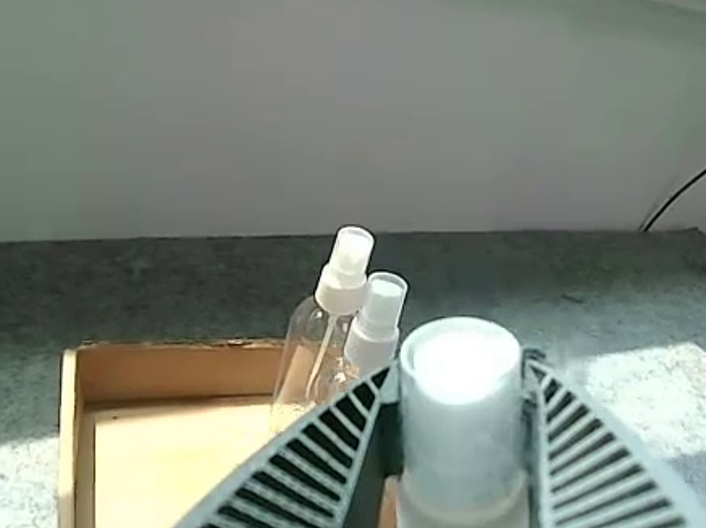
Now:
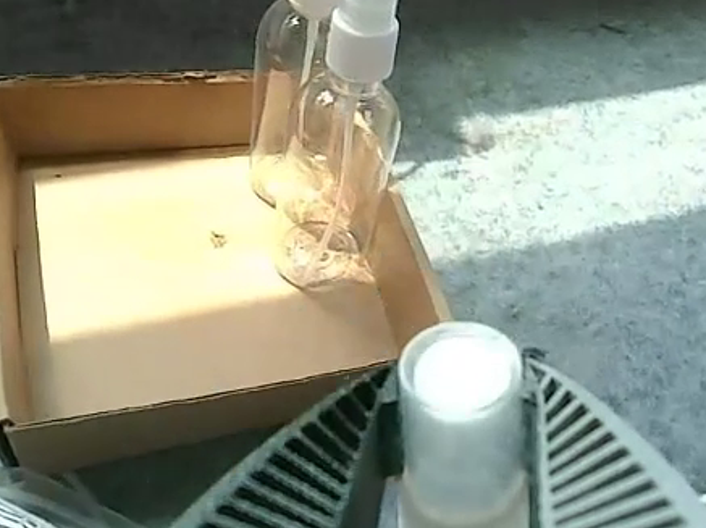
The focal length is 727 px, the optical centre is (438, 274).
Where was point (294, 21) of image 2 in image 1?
[319, 314]
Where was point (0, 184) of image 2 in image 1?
[76, 427]
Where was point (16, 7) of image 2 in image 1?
[94, 274]
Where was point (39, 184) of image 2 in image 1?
[99, 425]
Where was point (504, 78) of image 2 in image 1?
hidden
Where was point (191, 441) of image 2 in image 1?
out of view
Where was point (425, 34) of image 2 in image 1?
[418, 301]
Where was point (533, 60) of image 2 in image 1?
[506, 325]
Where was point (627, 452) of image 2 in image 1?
on the gripper
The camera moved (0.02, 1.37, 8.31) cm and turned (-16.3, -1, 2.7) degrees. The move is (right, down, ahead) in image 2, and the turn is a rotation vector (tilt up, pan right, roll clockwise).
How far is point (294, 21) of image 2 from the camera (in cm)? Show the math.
Match in image 1: (319, 314)
Lens distortion: small
With the camera's turn undone = (319, 314) rotated by (16.3, 1, -2.7) degrees = (326, 110)
Shift in y = 110 - 21 = 89 px
Pixels from centre = 110 - 274 = -164 px
Depth = (focal length × move down - pixels from centre × move ahead) / shift = (727 × 1.37 - (-164) × 8.31) / 89 = (995.99 - (-1362.84)) / 89 = 2358.83 / 89 = 26.5 cm
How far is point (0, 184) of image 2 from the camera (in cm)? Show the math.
Match in image 1: (76, 427)
Lens distortion: small
With the camera's turn undone = (76, 427) rotated by (16.3, 1, -2.7) degrees = (102, 234)
Shift in x = 102 - 0 = 102 px
Pixels from centre = 102 - 438 = -336 px
Depth = (focal length × move right - pixels from centre × move ahead) / shift = (727 × 0.02 - (-336) × 8.31) / 102 = (14.54 - (-2792.16)) / 102 = 2806.7 / 102 = 27.5 cm
